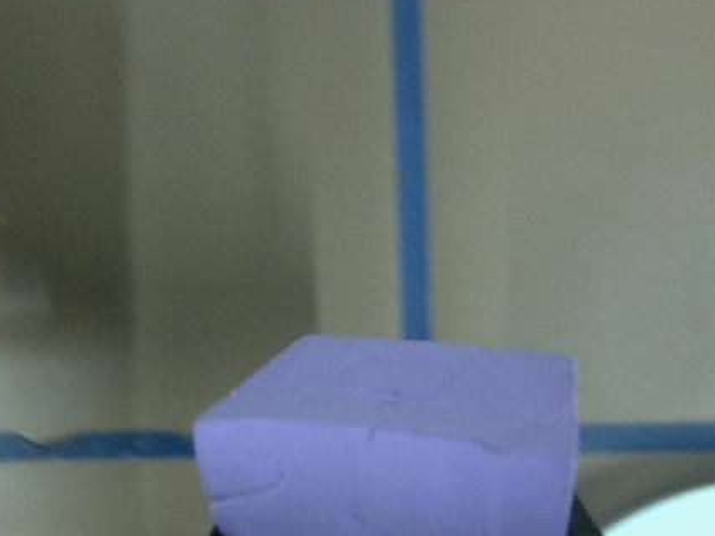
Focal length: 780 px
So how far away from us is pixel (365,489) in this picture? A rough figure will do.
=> ~5 inches
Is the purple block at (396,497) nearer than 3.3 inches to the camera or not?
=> nope
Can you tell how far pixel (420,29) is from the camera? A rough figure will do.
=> ~10 inches
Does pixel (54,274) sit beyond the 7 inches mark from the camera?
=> yep
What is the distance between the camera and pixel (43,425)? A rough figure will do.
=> ~10 inches
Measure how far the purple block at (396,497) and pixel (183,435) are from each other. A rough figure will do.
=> ~6 inches
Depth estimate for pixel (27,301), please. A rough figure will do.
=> ~10 inches
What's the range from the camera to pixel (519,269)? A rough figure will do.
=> ~10 inches
